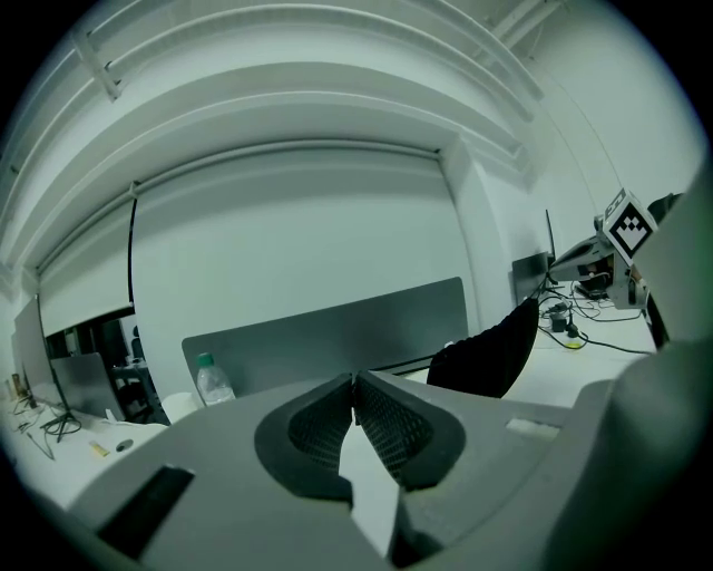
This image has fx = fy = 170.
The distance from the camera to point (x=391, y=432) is 7 cm.
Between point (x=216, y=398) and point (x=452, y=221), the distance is 121 cm.
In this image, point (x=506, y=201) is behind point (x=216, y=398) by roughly 57 cm.
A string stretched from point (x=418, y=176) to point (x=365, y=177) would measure 33 cm.
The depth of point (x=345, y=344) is 39 cm.
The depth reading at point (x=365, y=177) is 73 cm.
